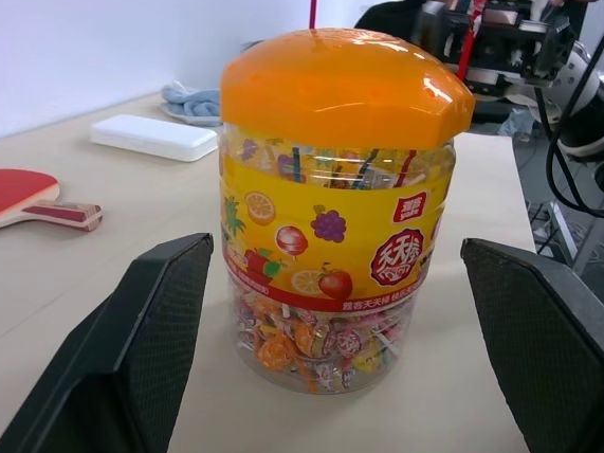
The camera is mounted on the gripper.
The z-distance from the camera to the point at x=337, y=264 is 198 mm.
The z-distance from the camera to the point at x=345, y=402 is 269 mm.
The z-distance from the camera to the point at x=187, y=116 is 716 mm.
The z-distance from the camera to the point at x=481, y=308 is 95 mm.
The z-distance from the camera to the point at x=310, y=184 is 181 mm.
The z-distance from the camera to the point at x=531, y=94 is 298 mm.
